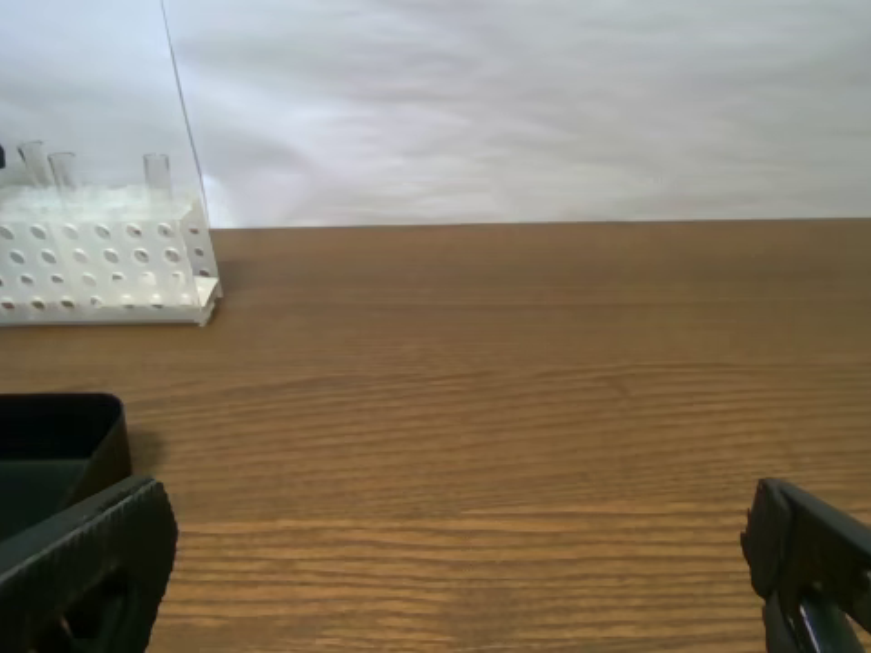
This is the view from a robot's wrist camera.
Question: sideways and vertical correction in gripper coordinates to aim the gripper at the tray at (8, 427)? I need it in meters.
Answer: It's 0.251 m left and 0.126 m down in the gripper's frame.

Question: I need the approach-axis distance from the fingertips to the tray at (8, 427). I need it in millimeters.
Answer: Roughly 183 mm ahead of the tips.

